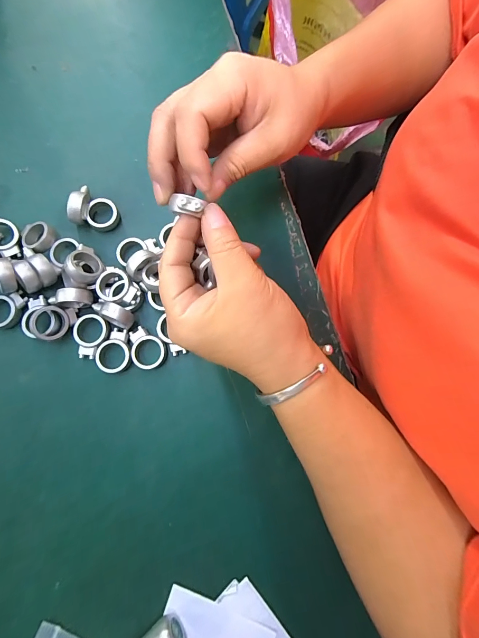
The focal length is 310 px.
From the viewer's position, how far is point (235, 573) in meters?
0.238

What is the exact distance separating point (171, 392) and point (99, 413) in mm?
57

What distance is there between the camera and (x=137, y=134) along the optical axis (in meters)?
0.266

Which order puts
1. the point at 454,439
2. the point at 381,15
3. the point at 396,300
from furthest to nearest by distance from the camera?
the point at 381,15 > the point at 396,300 > the point at 454,439

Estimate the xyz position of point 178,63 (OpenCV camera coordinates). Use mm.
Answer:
(-60, -249, 275)

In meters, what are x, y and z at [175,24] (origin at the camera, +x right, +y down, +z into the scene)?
(-0.065, -0.299, 0.282)

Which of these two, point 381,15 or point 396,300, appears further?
point 381,15

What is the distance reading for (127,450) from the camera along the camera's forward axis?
0.241 metres

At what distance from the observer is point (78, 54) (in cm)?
27.0

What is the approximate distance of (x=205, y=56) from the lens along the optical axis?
279 mm

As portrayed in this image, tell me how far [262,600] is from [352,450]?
0.138 m

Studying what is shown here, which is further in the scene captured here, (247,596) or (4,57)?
(4,57)

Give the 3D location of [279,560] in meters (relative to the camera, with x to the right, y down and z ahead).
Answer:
(0.027, 0.169, 0.243)

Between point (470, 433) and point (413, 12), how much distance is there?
28.7 centimetres

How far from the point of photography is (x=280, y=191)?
269 mm

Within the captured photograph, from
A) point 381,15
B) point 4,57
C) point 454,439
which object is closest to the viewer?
point 454,439

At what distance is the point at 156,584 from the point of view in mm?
232

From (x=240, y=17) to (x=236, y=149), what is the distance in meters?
1.084

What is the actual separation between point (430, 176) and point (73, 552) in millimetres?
346

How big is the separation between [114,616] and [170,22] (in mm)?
501

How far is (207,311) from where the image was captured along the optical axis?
0.567 feet

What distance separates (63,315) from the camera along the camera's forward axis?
234mm
